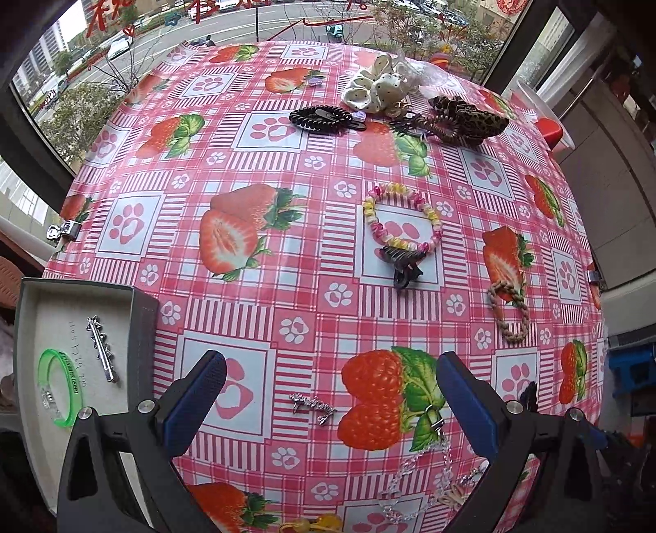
**Find the distance between the point at (231, 322) and the camera. Tell me briefly.**
Approximately 6.6 inches.

**Point to a small silver clip, then give the depth in inches.**
(313, 407), 6.2 inches

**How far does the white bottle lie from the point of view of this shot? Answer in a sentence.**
This photo doesn't show any white bottle.

**How far from the camera would you say the strawberry tablecloth at (287, 254) is? Tell me briefly.**
Maybe 7.3 inches.

**is there a grey box here**
yes

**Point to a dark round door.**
I can't see the dark round door here.

**Does this frame include the cream scrunchie?**
yes

